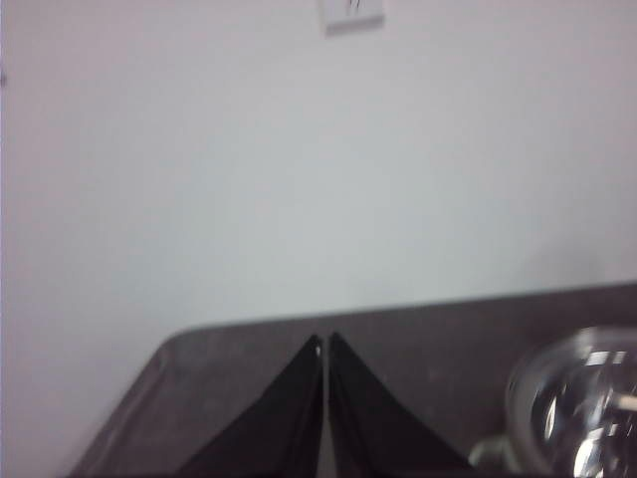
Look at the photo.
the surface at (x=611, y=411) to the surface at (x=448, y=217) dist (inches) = 16.1
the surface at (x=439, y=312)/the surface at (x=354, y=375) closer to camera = surface at (x=354, y=375)
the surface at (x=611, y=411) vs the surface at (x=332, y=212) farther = surface at (x=332, y=212)
